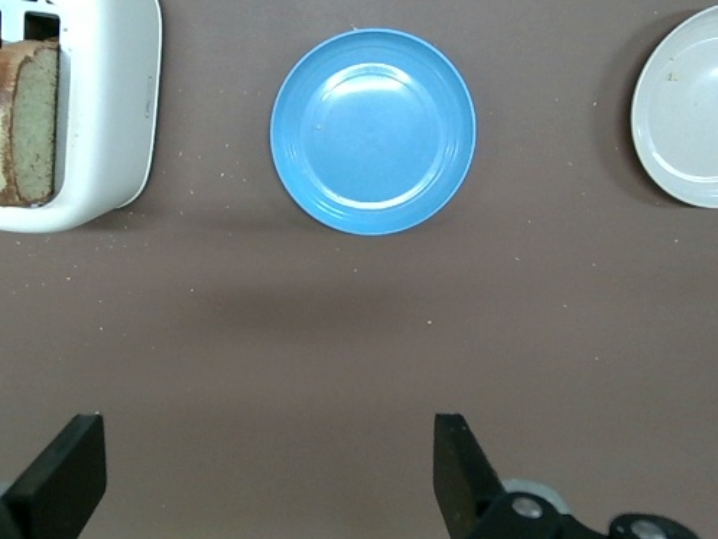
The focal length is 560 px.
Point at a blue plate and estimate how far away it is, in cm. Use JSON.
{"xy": [374, 114], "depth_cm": 55.3}
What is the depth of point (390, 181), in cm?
56.5
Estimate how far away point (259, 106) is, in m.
0.56
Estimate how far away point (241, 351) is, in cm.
60.7
